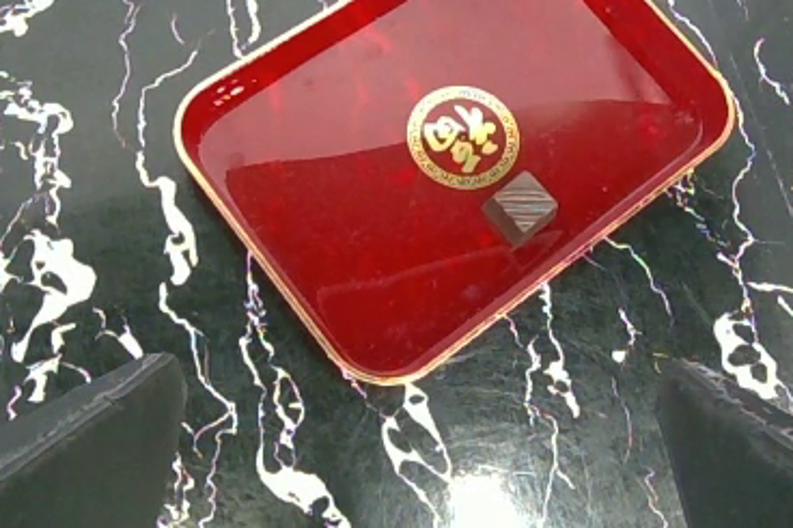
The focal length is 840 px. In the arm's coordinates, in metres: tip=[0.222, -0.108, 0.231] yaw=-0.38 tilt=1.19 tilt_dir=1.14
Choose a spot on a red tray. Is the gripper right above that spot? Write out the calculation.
Red tray: pixel (300, 179)
Where the gripper would land: (361, 484)
Offset right in the picture ≈ -0.033 m
Offset up in the picture ≈ 0.137 m
Picture right, in the arm's axes = (cos(yaw), sin(yaw)) = (cos(-0.38), sin(-0.38)) = (0.929, -0.371)
Picture up, in the arm's axes = (-sin(yaw), cos(yaw)) = (0.371, 0.929)
Move = offset right × picture right + offset up × picture up = -0.033 × (0.929, -0.371) + 0.137 × (0.371, 0.929) = (0.020, 0.140) m
New position = tip + move = (0.222, -0.108) + (0.020, 0.140) = (0.242, 0.032) m
Length of the move = √(0.020² + 0.140²) = 0.141 m
Lined up (within 0.02 m)? 0.141 ≥ 0.02, so no
